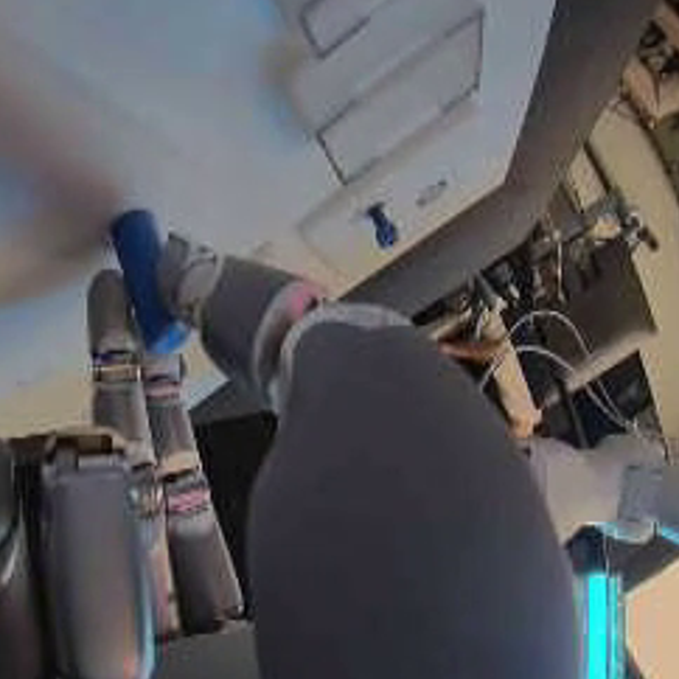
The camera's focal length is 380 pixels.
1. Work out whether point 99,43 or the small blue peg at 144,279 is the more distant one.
the small blue peg at 144,279
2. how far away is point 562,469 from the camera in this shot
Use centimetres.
39.7 cm
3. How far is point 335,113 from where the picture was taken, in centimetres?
12.7 cm
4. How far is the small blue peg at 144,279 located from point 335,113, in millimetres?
79 mm
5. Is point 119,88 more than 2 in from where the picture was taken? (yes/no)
yes
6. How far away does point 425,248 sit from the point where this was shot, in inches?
15.3 in
